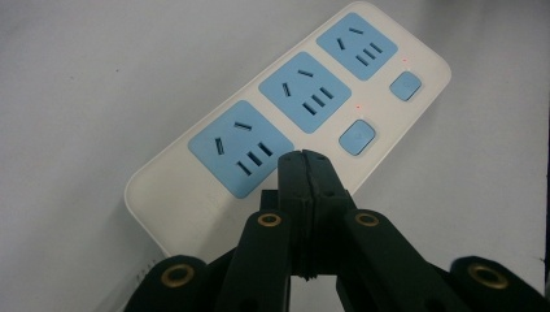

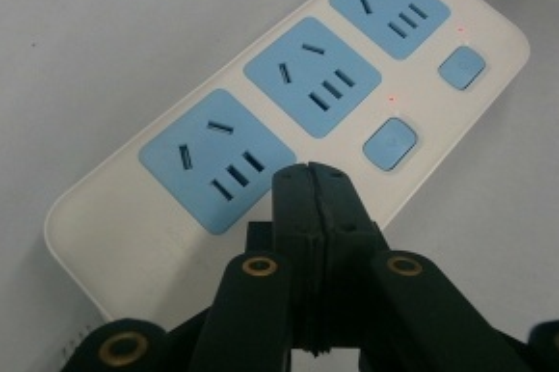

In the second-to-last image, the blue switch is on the right.
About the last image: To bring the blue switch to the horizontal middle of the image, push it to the left.
